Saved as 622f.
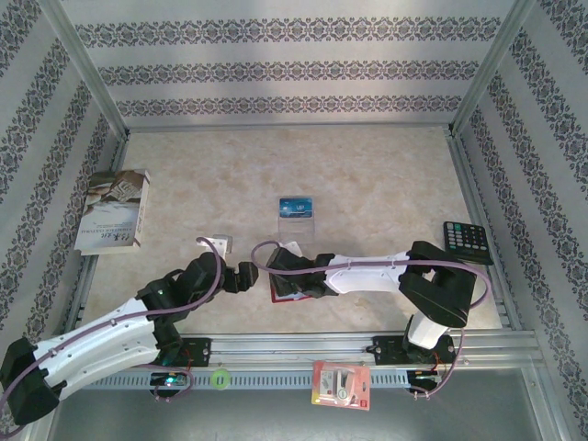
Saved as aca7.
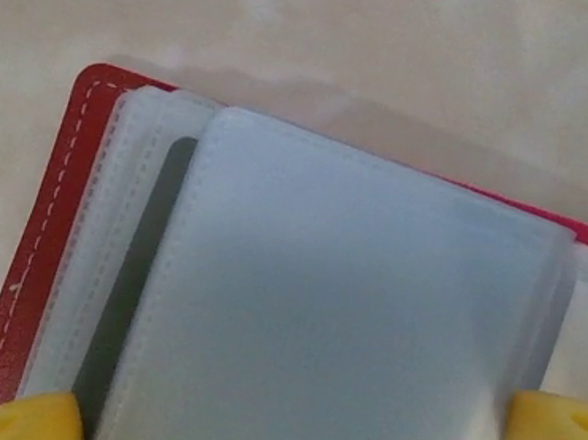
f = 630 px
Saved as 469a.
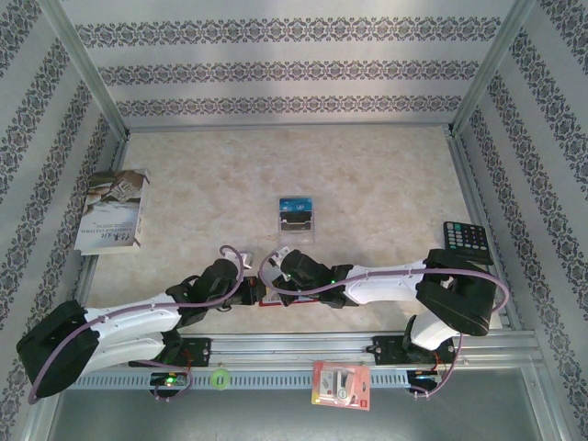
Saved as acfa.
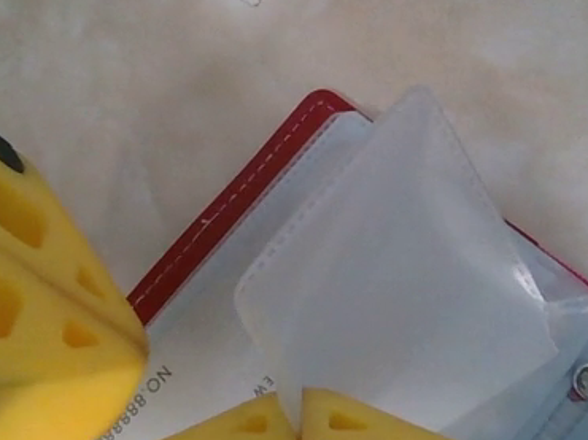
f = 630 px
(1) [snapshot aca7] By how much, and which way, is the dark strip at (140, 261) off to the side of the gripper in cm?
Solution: 2.4 cm left
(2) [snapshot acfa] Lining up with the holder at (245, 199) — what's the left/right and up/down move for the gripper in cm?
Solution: 1.1 cm left; 0.9 cm up
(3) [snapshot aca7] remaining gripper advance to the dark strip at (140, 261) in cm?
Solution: 1.5 cm
